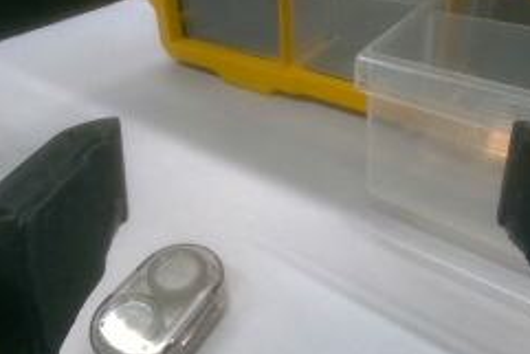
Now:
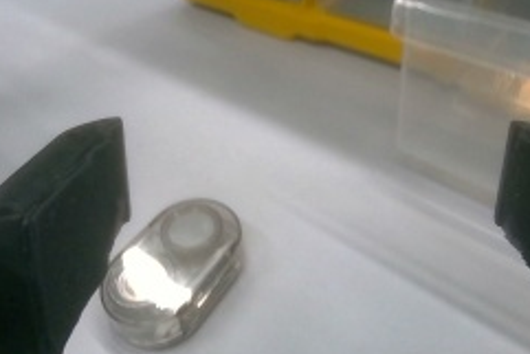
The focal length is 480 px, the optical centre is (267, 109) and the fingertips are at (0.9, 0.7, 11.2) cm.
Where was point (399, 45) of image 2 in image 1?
[364, 98]
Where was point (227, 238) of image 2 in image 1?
[210, 280]
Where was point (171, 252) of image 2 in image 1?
[157, 294]
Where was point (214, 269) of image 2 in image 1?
[197, 309]
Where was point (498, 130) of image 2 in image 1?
[463, 174]
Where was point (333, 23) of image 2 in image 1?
[310, 78]
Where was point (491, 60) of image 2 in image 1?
[452, 111]
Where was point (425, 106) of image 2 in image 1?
[394, 153]
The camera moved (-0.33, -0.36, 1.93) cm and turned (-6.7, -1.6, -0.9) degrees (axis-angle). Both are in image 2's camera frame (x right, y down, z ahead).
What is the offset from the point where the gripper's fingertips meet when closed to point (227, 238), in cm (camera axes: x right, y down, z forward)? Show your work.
In image 1: (210, 280)
Lens distortion: small
With the camera's turn undone = (210, 280) rotated by (6.7, 1.6, 0.9) degrees = (223, 218)
Parallax in y = 218 - 238 = -20 px
Pixels from centre = 218 - 109 = 109 px
Depth = (focal length × move down - pixels from centre × move ahead) / parallax = (480 × (-0.36) - 109 × 1.93) / (-20) = (-172.8 - 210.37) / (-20) = -383.17 / (-20) = 19.2 cm
Right of the camera = (x - centre x) × depth / focal length = (227 - 267) × 19.2 / 480 = -1.6 cm
Down from the camera = (y - centre y) × depth / focal length = (238 - 109) × 19.2 / 480 = 5.2 cm
Offset = (right, down, depth) - fingertips = (-1.6, 5.2, 19.2) - (0.9, 0.7, 11.2) = (-2.5, 4.5, 8.0) cm
Between the fingers? no
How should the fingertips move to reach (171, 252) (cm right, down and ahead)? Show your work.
In image 1: (157, 294)
Lens distortion: small
With the camera's turn undone = (157, 294) rotated by (6.7, 1.6, 0.9) degrees = (172, 230)
Parallax in y = 230 - 252 = -22 px
Pixels from centre = 230 - 109 = 121 px
Depth = (focal length × move down - pixels from centre × move ahead) / parallax = (480 × (-0.36) - 121 × 1.93) / (-22) = (-172.8 - 233.53) / (-22) = -406.33 / (-22) = 18.5 cm
Right of the camera = (x - centre x) × depth / focal length = (171 - 267) × 18.5 / 480 = -3.7 cm
Down from the camera = (y - centre y) × depth / focal length = (252 - 109) × 18.5 / 480 = 5.5 cm
Offset = (right, down, depth) - fingertips = (-3.7, 5.5, 18.5) - (0.9, 0.7, 11.2) = (-4.6, 4.8, 7.3) cm
Between the fingers? no
